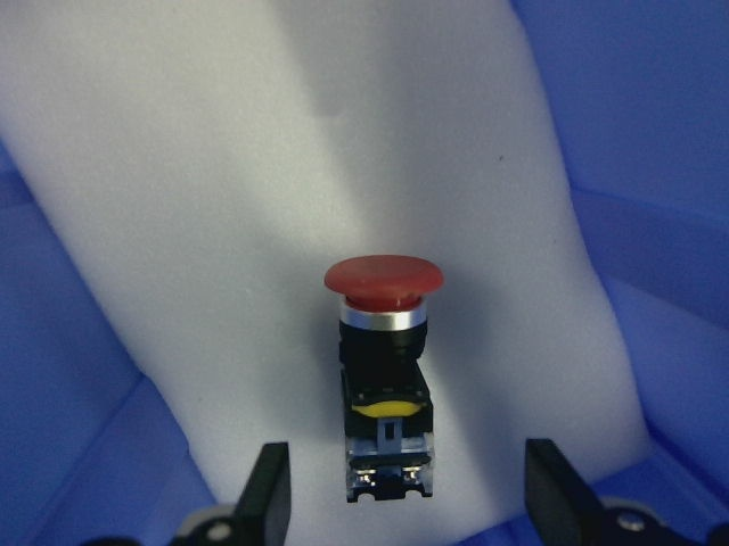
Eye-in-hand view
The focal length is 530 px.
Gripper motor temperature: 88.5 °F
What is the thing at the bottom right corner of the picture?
It is a dark gripper finger, most likely part of the robot or hand-held gripper carrying the camera.
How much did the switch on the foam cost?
I can't tell its price from a photo.
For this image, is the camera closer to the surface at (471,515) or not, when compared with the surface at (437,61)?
no
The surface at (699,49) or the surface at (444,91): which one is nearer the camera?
the surface at (699,49)
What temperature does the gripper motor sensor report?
88.5 °F
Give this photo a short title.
Push-button switch on white foam
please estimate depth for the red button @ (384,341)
16.8cm
